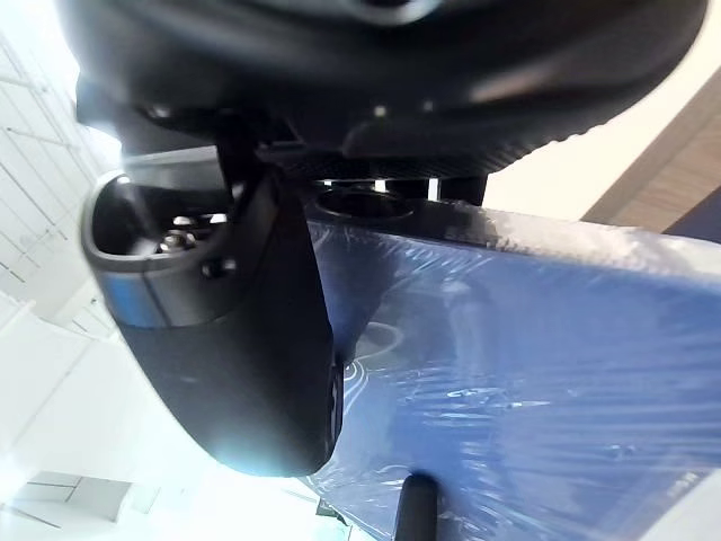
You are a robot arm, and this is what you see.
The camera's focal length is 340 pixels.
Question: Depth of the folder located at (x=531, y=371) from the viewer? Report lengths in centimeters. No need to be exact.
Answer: 9 cm from the camera.

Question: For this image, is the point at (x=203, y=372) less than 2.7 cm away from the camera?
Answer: Nope

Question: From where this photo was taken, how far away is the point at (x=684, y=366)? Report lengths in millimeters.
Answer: Around 75 mm.

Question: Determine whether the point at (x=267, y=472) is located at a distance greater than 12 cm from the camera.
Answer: Nope

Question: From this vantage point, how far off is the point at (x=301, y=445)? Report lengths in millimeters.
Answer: Somewhere near 80 mm.

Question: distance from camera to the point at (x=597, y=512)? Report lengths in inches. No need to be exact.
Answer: Roughly 4 in from the viewpoint.

